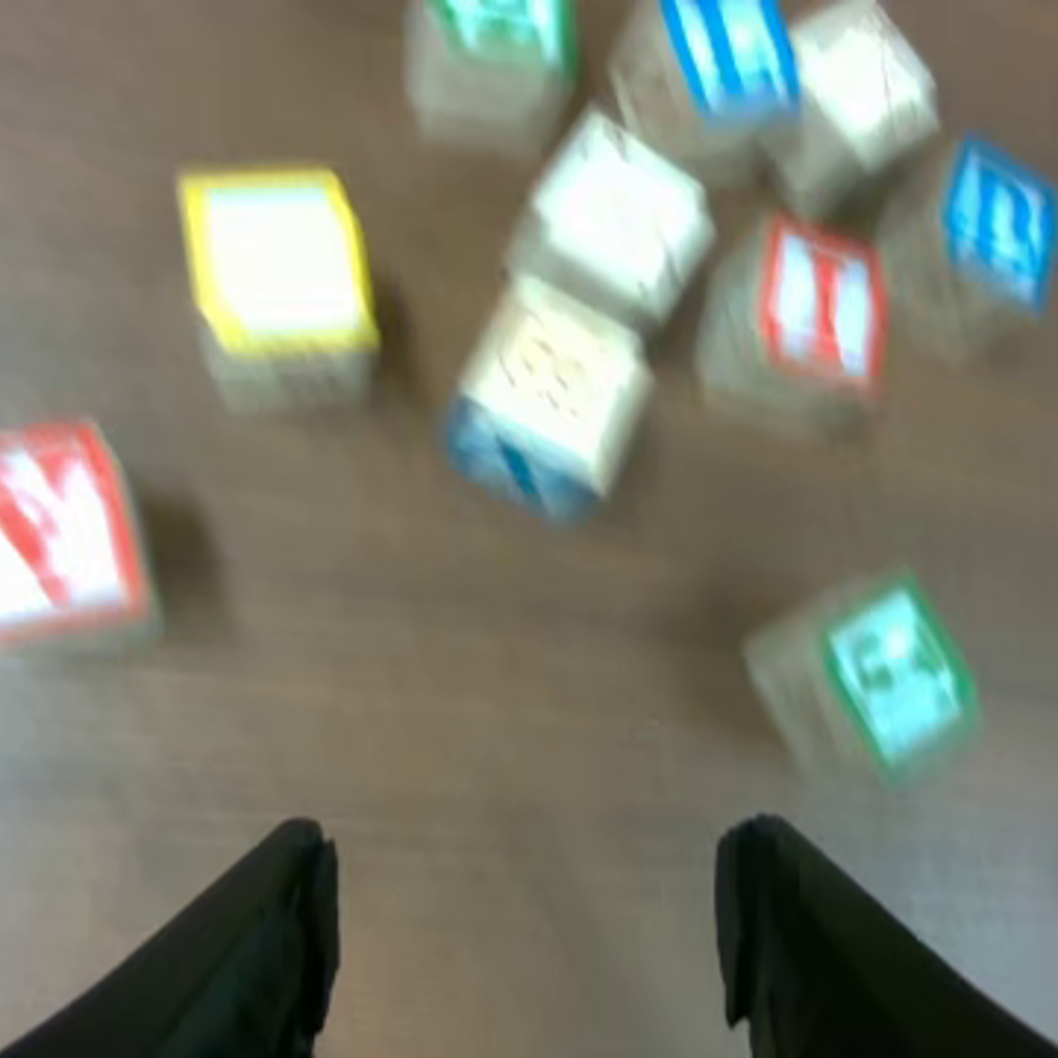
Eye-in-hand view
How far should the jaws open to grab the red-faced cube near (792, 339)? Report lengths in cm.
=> 4.0 cm or so.
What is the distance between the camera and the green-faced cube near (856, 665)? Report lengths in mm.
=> Roughly 193 mm.
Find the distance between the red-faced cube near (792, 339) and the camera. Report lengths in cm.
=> Approximately 20.9 cm.
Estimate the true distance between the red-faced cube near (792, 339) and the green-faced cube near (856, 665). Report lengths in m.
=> Close to 0.072 m.
